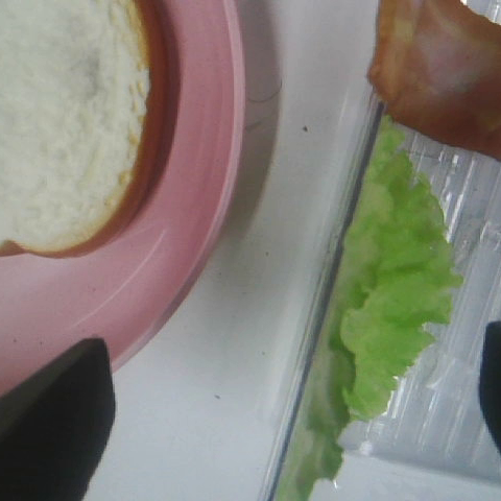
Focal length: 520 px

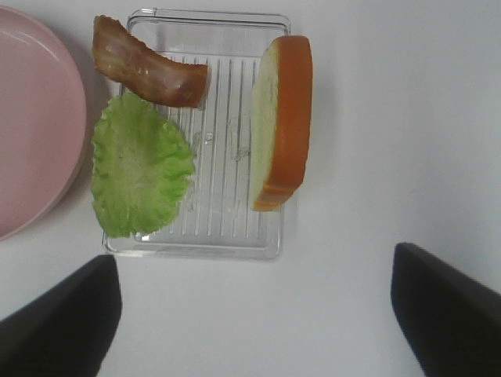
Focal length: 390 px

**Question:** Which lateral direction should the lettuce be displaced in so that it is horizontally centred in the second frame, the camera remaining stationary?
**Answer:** right

